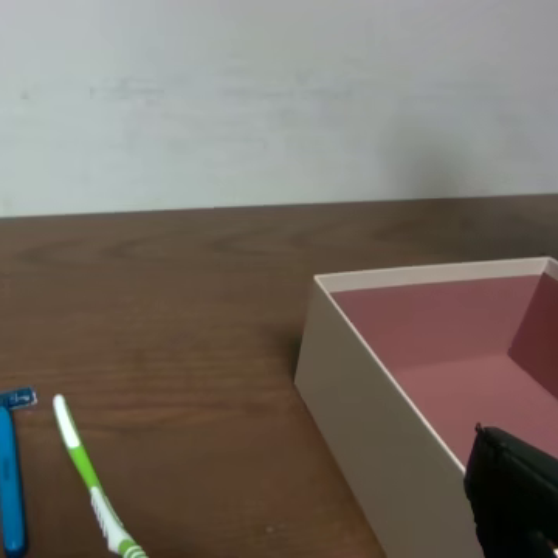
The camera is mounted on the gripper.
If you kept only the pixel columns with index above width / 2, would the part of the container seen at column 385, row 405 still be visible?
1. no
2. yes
2
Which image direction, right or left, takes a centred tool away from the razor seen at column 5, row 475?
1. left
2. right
2
